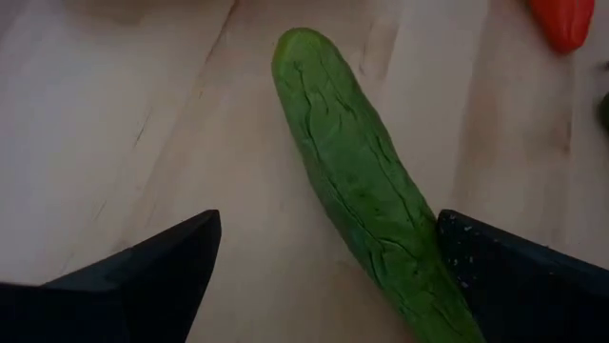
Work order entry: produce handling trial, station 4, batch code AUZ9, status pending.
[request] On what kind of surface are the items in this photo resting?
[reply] A light wooden surface
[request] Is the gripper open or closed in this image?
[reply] Open
[request] So how far away from us is the green cucumber at [352, 181] in this picture in meters? Leave out the unit.
[reply] 0.100
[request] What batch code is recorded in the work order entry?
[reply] AUZ9
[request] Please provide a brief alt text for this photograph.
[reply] Cucumber between dark gripper fingers on wood
